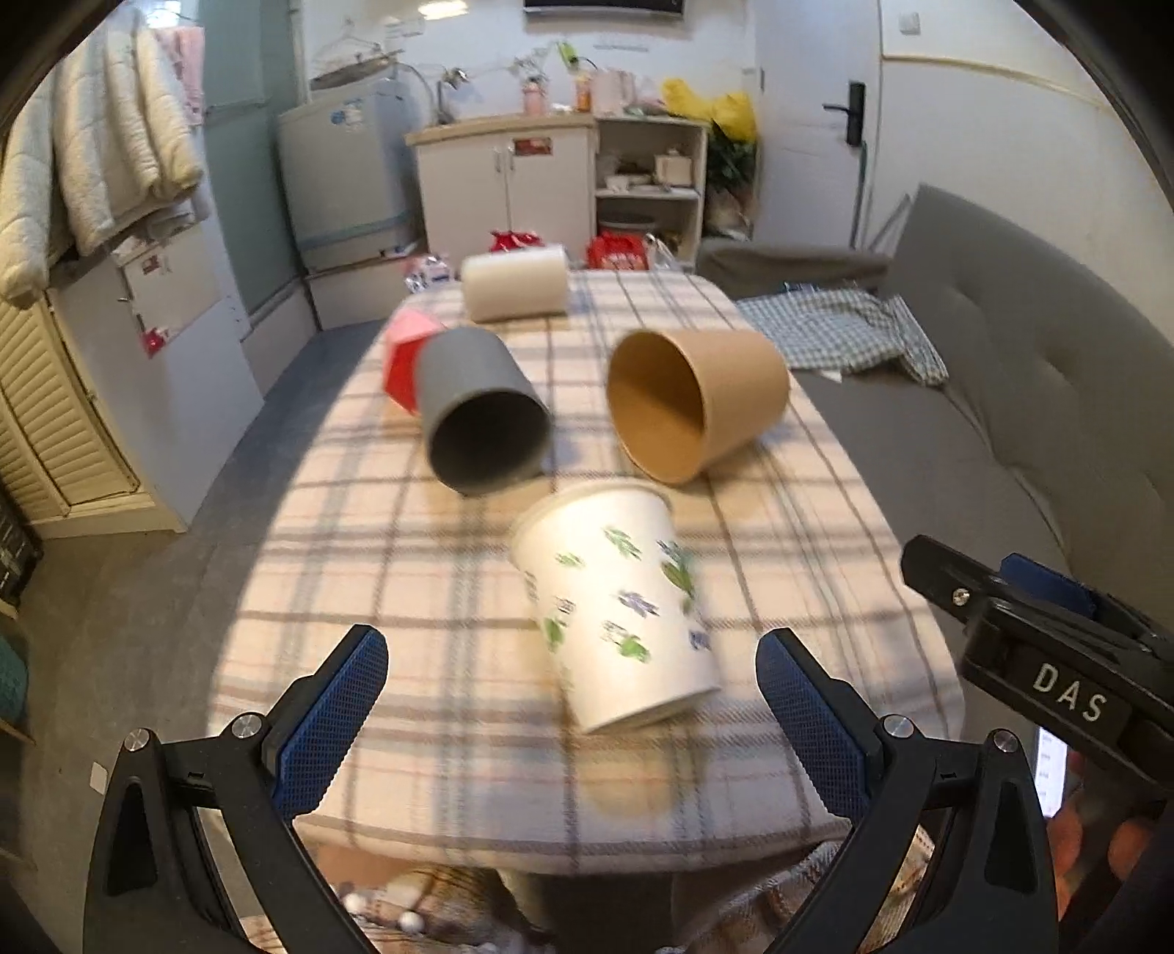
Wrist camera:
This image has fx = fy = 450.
Q1. Which way, right or left, should the view swing so the shot moves off the brown cup @ 690,404 and onto the gray cup @ 478,418?
A1. left

Q2. Turn this photo 90° to the right: does the brown cup @ 690,404 end up below or above the gray cup @ 478,418?
A2. below

